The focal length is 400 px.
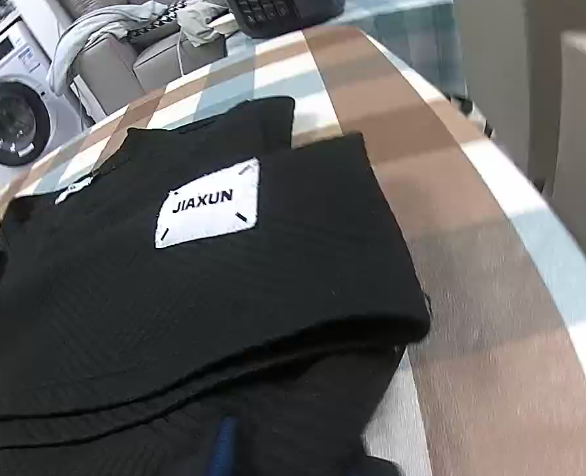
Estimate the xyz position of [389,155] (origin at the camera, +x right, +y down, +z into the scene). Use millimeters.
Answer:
(57, -51, 233)

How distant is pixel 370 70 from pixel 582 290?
26.7 centimetres

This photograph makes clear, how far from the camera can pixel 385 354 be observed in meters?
0.13

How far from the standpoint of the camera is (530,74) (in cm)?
50.0

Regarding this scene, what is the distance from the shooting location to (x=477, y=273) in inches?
6.16

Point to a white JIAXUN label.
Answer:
[208, 204]

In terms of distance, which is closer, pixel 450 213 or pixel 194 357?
pixel 194 357

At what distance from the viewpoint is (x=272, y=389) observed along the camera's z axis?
12.3 centimetres

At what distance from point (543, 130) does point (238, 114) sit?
539mm

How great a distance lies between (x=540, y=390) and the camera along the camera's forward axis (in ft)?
0.37

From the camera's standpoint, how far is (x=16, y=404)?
0.16 m

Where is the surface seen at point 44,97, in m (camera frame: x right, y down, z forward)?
(-1.106, -0.718, 1.507)

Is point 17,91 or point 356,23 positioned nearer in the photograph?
point 356,23

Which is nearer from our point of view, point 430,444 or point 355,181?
point 430,444

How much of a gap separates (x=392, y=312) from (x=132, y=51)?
1706mm

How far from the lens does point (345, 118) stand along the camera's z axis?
0.28 meters

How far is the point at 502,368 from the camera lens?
125 mm

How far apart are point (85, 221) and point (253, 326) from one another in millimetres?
221
